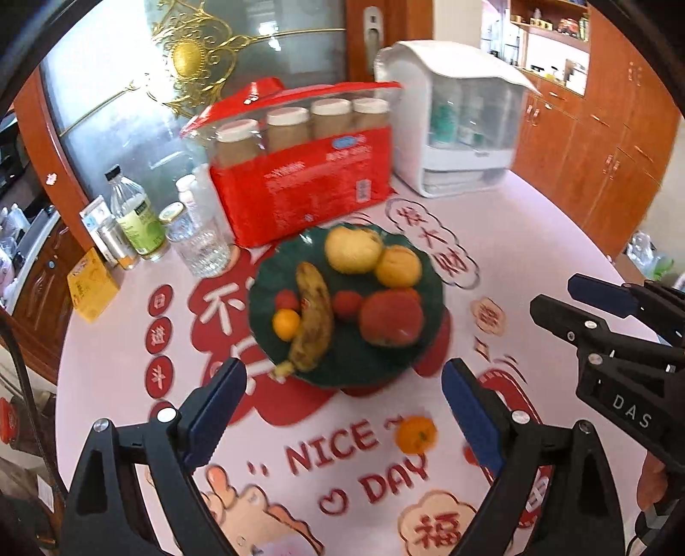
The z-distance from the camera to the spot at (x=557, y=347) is 26.6cm.
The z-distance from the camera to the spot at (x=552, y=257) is 36.3cm.
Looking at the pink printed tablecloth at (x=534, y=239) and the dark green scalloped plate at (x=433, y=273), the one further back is the pink printed tablecloth.
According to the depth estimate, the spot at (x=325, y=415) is 24.9cm from the camera.
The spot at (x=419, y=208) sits 44.6cm from the camera.
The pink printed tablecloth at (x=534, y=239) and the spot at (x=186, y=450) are 54.9cm apart.
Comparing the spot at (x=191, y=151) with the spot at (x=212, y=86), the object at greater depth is the spot at (x=191, y=151).
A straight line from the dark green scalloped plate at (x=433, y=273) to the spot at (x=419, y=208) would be 18.0cm long.
